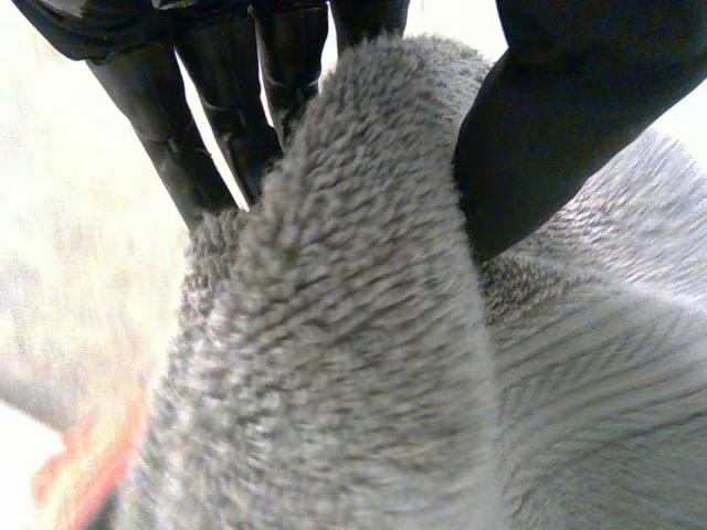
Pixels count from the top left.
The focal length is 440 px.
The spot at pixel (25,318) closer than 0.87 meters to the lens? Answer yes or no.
Yes.
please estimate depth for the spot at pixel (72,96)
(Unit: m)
0.442
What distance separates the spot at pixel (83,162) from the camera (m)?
0.449
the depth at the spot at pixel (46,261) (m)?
0.443
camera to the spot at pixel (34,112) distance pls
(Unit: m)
0.432
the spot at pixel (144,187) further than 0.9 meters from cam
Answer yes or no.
No.
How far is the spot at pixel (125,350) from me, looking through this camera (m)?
0.471
